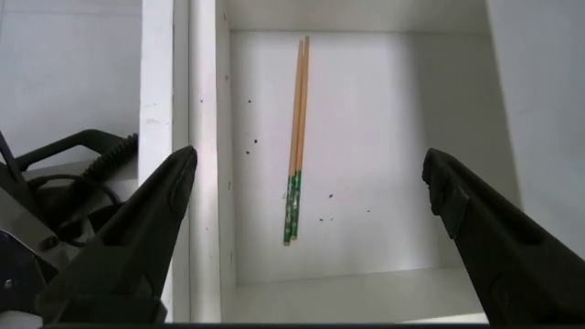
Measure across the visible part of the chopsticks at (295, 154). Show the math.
Real size ~ 24.4 cm
Opposite edges: (289, 244), (305, 36)
Size in the image = sqrt((305 - 289)**2 + (244 - 36)**2) = 209 px
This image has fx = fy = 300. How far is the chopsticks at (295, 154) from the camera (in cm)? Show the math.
Distance = focal length * real size / size in the image = 300 * 24.4 / 209 = 35.0 cm
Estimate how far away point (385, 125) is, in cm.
34.9
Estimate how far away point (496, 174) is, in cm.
34.3
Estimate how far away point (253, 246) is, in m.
0.33
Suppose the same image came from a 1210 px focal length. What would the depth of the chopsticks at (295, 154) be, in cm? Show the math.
Distance = focal length * real size / size in the image = 1210 * 24.4 / 209 = 141.3 cm
